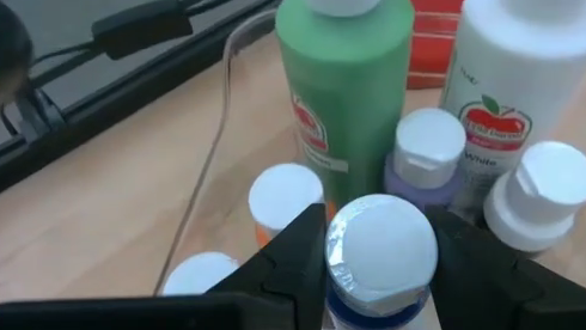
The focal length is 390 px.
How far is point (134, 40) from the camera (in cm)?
26.2
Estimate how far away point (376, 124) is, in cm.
15.7
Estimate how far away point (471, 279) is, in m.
0.078
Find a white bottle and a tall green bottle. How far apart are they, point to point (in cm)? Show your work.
White bottle: pixel (535, 22), depth ~ 12.3 cm
Tall green bottle: pixel (346, 13), depth ~ 12.3 cm
Gap in the image plane ~ 6.1 cm
Depth gap = 12.3 - 12.3 = 0.0 cm
Total distance = sqrt(gap in the image plane**2 + depth gap**2) = sqrt(6.1**2 + 0.0**2) = 6.1 cm
